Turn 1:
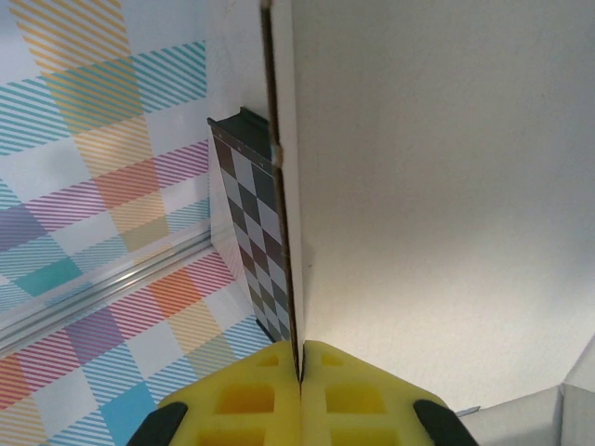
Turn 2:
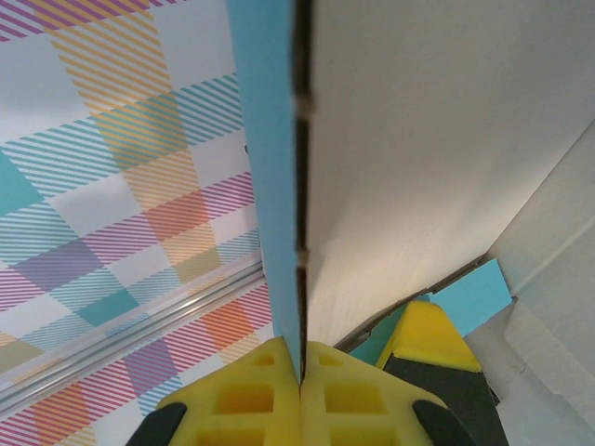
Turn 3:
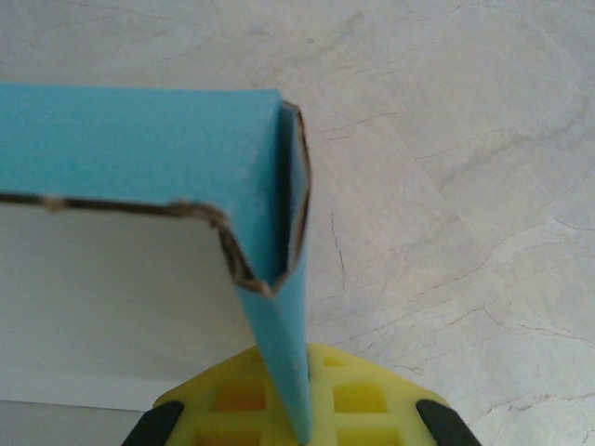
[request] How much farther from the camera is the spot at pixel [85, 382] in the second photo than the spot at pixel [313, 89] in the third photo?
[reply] 19.5 inches
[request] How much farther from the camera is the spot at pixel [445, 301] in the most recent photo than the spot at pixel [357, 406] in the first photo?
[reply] 6.6 inches
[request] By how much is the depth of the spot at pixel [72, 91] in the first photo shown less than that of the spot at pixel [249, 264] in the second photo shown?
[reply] 17.2 inches
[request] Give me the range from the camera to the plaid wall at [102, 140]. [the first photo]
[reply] ~18.0 inches
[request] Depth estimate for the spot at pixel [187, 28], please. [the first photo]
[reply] ~15.6 inches
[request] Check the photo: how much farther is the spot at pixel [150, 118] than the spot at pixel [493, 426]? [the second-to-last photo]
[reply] ~10.8 inches
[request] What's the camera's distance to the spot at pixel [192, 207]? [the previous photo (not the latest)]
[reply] ~22.2 inches
